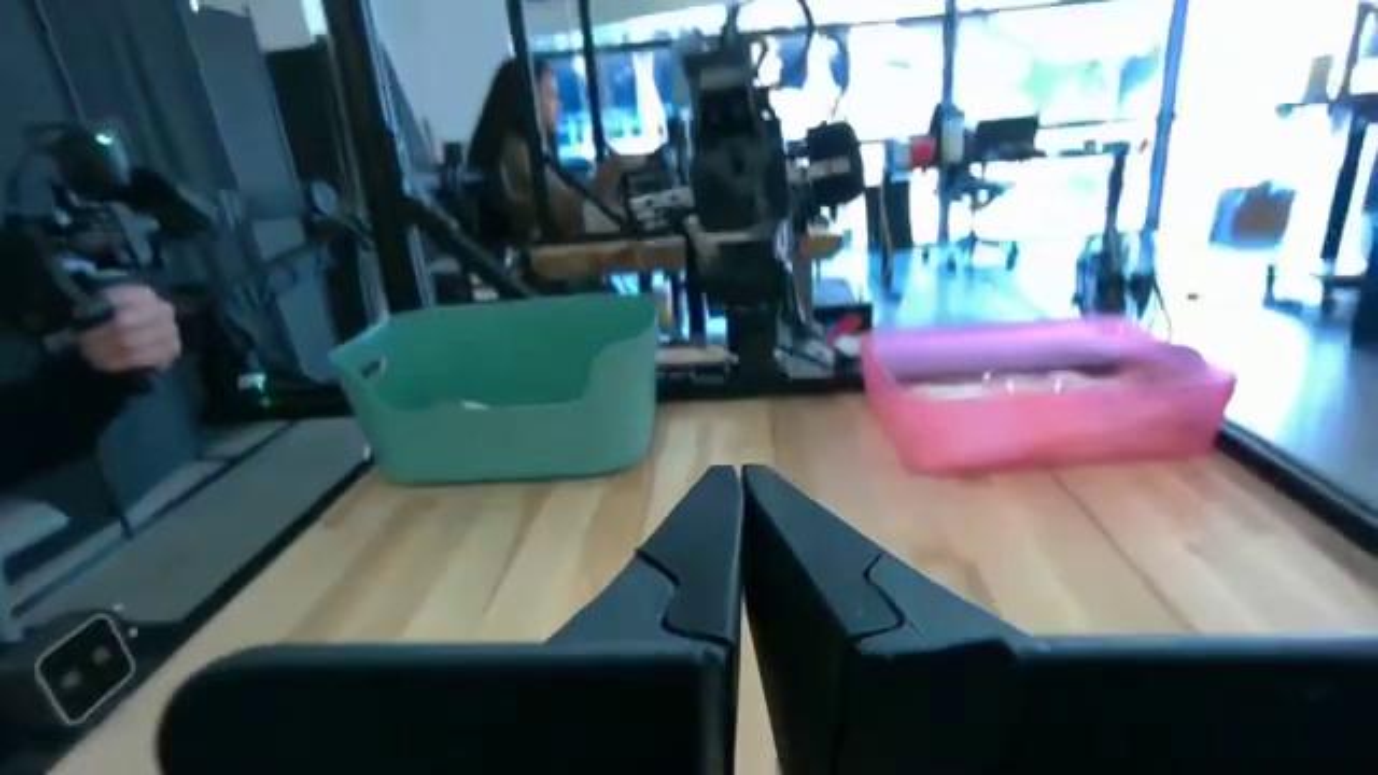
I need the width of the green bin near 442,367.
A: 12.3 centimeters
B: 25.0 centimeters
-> B
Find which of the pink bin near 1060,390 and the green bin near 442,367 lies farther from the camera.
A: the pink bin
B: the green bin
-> B
